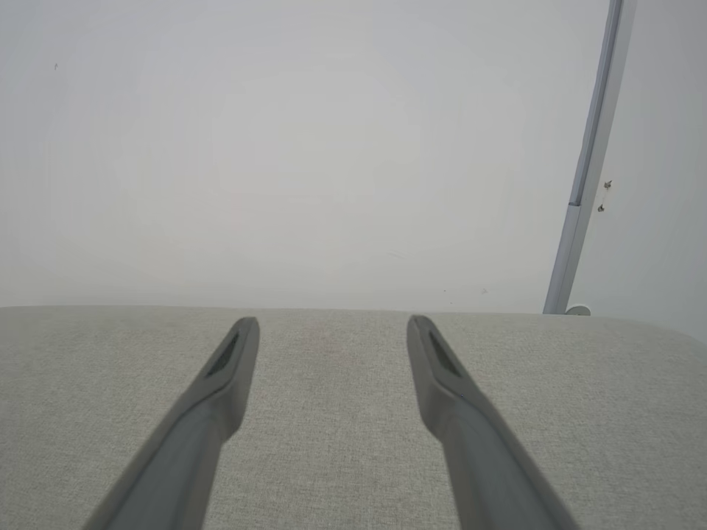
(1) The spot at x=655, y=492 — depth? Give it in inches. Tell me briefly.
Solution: The spot at x=655, y=492 sits about 9.8 in away.
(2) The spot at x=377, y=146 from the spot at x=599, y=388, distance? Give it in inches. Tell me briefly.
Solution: Around 15.4 in, point to point.
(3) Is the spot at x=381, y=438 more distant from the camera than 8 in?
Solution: Yes.
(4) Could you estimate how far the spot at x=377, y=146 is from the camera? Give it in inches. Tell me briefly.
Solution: Roughly 21.2 in from the viewpoint.
